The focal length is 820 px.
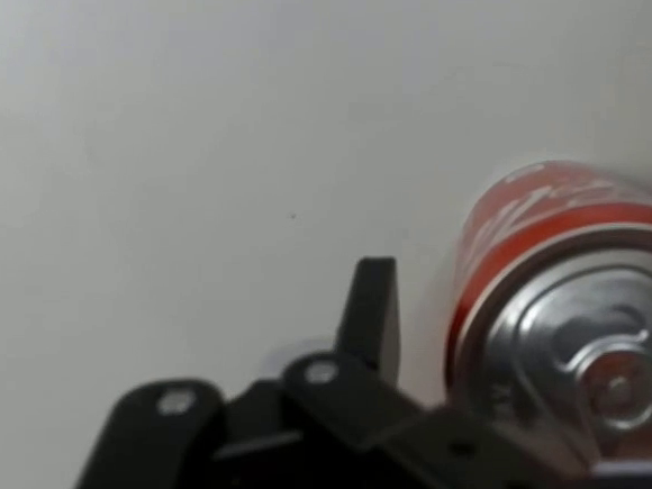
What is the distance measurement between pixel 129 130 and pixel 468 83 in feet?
0.303

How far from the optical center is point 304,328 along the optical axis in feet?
0.780

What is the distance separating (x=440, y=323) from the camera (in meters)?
0.231

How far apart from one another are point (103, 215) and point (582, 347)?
0.462ft

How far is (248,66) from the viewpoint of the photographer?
0.225 m

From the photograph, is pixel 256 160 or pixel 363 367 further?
pixel 256 160

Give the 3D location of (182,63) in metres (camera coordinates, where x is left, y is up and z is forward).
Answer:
(0.038, 0.049, 0.228)

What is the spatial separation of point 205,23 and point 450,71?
0.066 metres

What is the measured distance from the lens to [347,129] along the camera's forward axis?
224mm

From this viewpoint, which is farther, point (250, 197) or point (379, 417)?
point (250, 197)

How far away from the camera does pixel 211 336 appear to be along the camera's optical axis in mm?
242

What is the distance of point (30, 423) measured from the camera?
0.256 meters

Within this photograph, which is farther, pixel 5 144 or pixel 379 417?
pixel 5 144

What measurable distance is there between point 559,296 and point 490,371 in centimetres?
2.0

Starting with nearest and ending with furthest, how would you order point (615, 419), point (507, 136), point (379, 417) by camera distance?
1. point (379, 417)
2. point (615, 419)
3. point (507, 136)

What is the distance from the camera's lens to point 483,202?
0.213 metres

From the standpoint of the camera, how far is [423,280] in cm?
22.9

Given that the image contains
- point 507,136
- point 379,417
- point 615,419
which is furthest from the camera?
point 507,136

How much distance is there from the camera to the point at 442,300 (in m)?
0.230

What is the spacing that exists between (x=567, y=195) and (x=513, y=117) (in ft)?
0.149

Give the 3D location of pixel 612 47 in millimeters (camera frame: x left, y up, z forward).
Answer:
(-76, 52, 208)

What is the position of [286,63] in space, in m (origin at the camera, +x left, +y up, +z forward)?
(0.010, 0.049, 0.223)

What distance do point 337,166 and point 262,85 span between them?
0.029 metres
